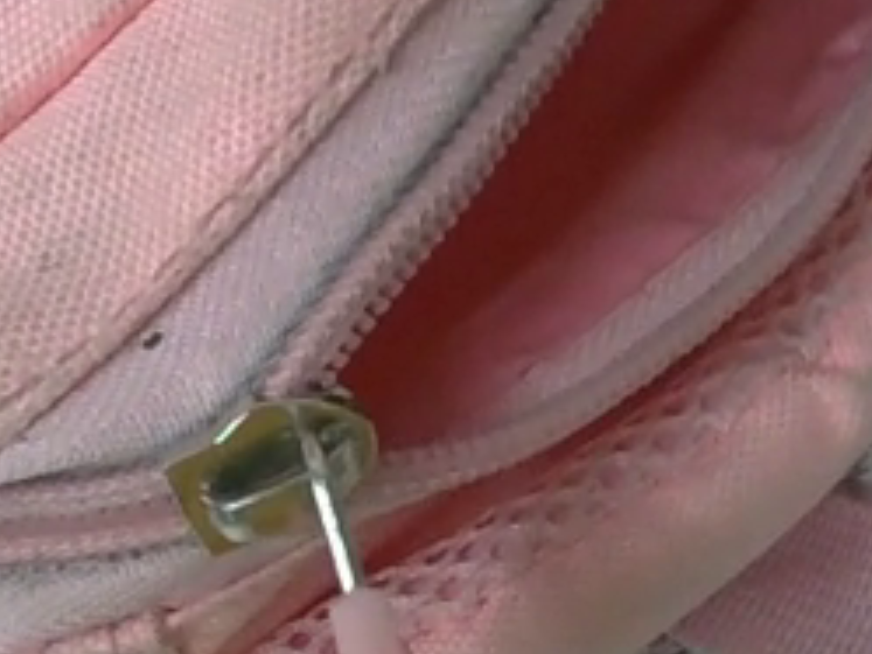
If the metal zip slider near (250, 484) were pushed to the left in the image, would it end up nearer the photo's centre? No
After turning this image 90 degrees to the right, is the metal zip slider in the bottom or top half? Top
